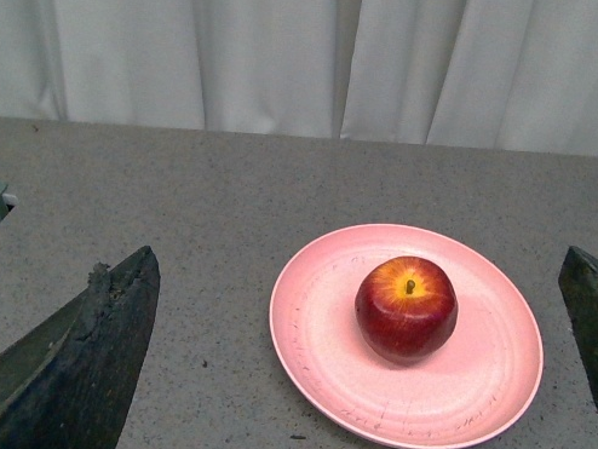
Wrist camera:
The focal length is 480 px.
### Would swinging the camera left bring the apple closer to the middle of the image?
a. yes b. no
b. no

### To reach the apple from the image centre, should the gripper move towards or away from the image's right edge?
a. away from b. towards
b. towards

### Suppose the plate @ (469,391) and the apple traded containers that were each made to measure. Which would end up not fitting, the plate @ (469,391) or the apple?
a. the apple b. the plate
b. the plate

